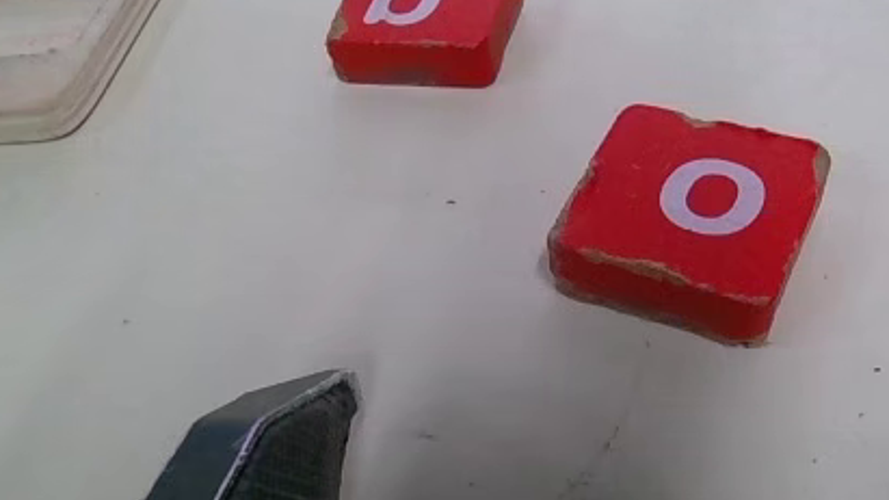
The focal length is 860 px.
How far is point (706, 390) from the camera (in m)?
0.11
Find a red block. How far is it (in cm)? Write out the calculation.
Pixel: (682, 228)
Endpoints: (580, 185), (797, 250)
Size in pixels = sqrt((797 - 580)^2 + (250 - 185)^2) = 227 px
Physical size ≈ 3.0 cm
Distance = focal length * physical size / size in pixels = 860 * 3.0 / 227 = 11.4 cm
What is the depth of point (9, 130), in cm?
15.4
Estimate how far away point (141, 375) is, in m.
0.12
